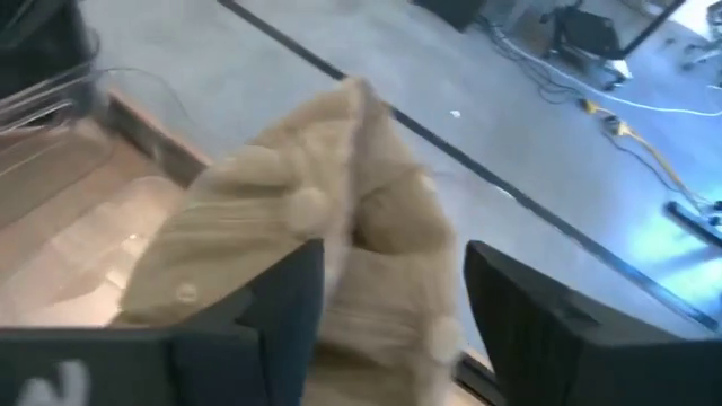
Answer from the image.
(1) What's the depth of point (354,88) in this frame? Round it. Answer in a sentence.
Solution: In camera coordinates, point (354,88) has a depth of 15 centimetres.
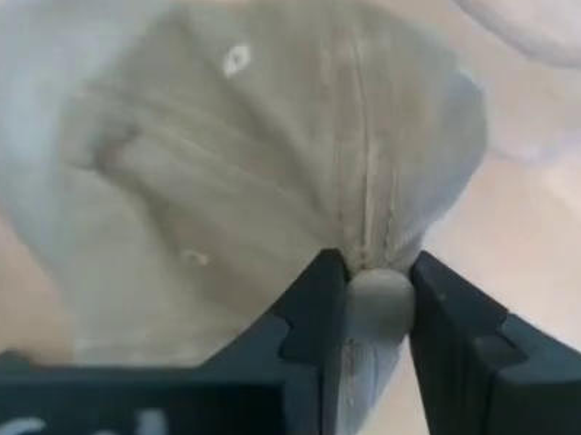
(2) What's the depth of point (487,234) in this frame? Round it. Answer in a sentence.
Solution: In camera coordinates, point (487,234) has a depth of 22 centimetres.
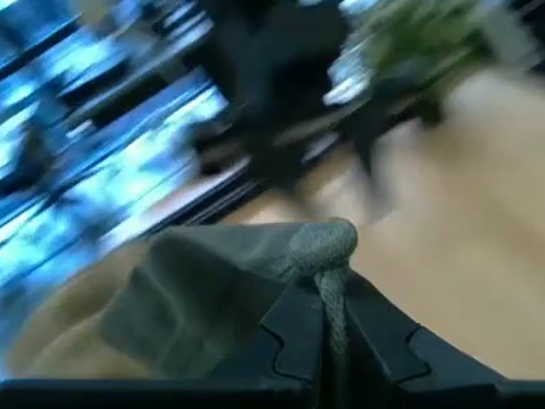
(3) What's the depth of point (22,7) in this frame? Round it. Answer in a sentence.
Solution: In camera coordinates, point (22,7) has a depth of 228 centimetres.
